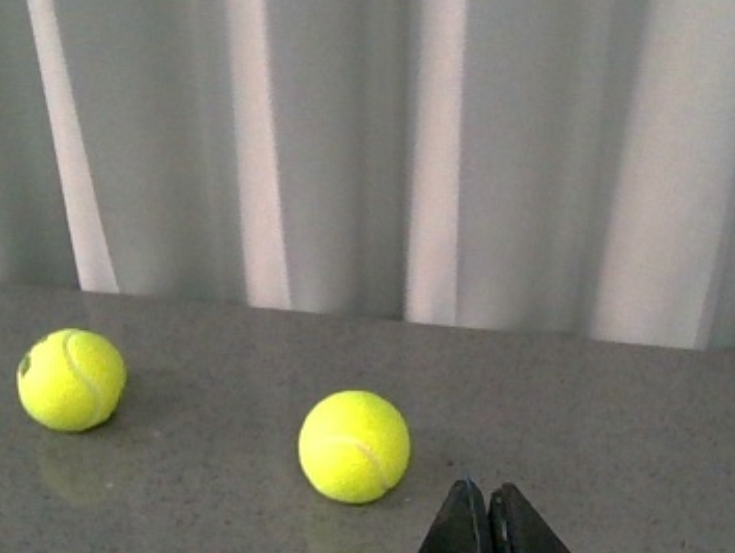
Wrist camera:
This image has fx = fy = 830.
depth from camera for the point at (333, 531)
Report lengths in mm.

Maybe 482 mm.

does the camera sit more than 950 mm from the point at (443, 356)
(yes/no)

no

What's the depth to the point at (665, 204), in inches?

About 24.5 in.

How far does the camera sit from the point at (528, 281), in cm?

It's about 67.9 cm away.

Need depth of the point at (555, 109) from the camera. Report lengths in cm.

60.7 cm or so.

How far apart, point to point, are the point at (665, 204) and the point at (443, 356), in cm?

Approximately 20.6 cm.

